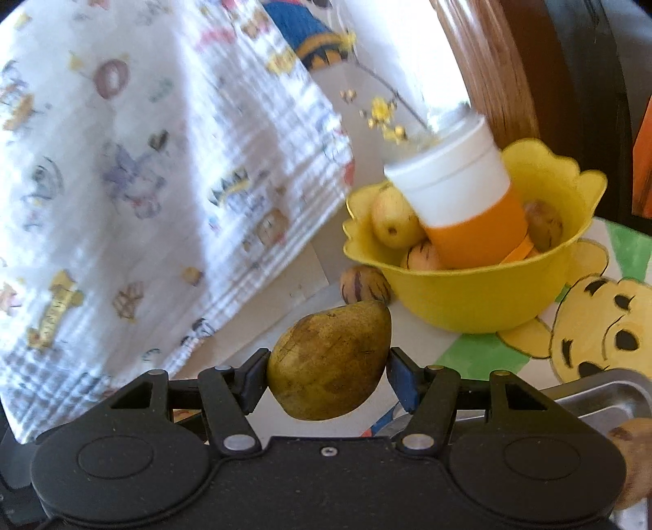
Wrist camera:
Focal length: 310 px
Question: Taking the yellow bowl at (468, 297) as the fixed target, in which direction, right or left, must the brownish fruit at (329, 360) travel within the frame?
Answer: Right

Question: Taking the yellow bowl at (468, 297) as the reference, is the brownish fruit at (329, 360) closer or farther from the camera's point of view?
Answer: Closer

Question: Would the brownish fruit at (329, 360) be too wide for fingers opened to 100 mm? Yes or no?
Answer: No

